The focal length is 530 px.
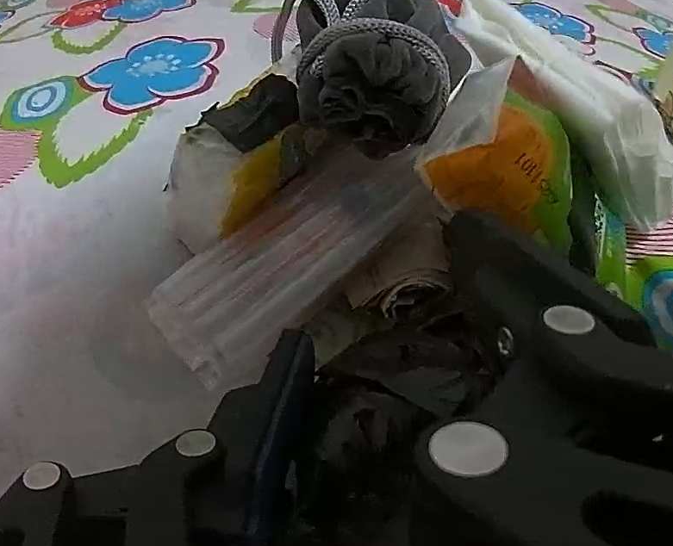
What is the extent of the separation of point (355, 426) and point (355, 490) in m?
0.012

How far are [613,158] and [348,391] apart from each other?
100 mm

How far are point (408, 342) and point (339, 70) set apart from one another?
0.070 meters

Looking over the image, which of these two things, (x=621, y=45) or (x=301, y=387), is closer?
(x=301, y=387)

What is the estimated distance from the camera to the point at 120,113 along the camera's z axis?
241 mm

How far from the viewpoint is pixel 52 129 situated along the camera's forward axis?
0.232 meters

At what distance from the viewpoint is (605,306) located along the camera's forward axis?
70mm

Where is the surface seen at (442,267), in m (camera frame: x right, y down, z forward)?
(0.025, -0.001, 0.127)

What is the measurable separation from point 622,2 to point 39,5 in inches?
21.03

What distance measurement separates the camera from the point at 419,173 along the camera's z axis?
126 mm

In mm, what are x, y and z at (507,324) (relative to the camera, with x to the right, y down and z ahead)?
(26, 8, 79)

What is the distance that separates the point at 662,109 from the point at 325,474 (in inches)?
9.70

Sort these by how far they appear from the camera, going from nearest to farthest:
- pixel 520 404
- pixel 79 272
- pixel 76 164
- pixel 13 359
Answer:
pixel 520 404
pixel 13 359
pixel 79 272
pixel 76 164

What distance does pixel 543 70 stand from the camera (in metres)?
0.139

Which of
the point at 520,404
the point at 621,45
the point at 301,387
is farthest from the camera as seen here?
the point at 621,45

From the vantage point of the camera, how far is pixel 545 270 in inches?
3.24

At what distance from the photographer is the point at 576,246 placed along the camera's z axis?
133mm

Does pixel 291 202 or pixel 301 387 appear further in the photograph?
pixel 291 202

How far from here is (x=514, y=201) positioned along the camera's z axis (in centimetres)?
11.8

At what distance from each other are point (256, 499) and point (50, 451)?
0.089m

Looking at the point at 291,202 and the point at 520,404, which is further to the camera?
the point at 291,202

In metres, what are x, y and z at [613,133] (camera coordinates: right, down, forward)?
(0.076, -0.038, 0.128)

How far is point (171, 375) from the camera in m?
0.146
